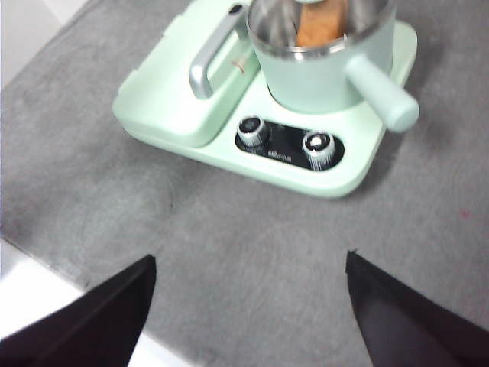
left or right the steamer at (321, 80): right
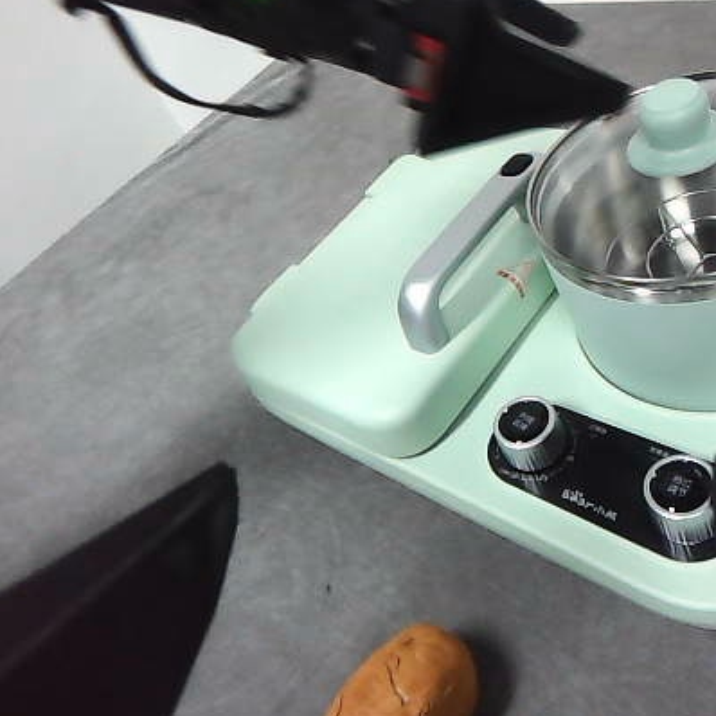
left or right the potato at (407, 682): left
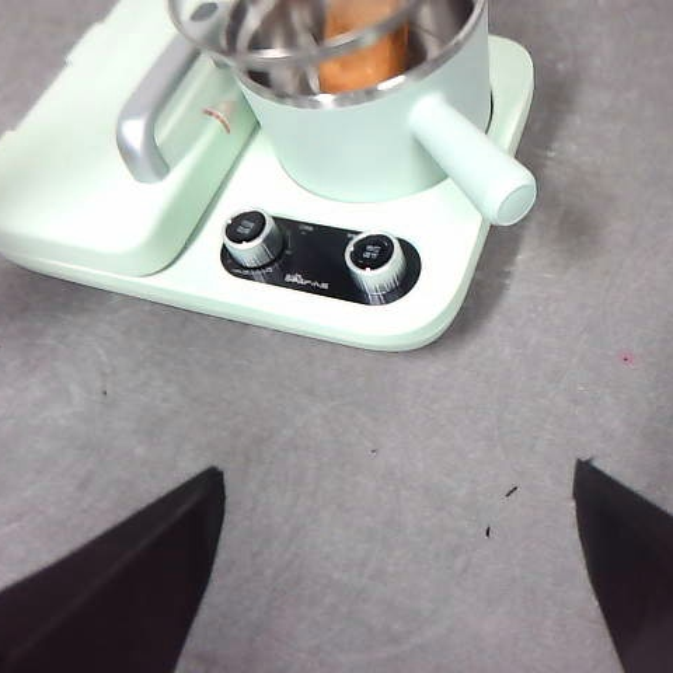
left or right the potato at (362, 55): left
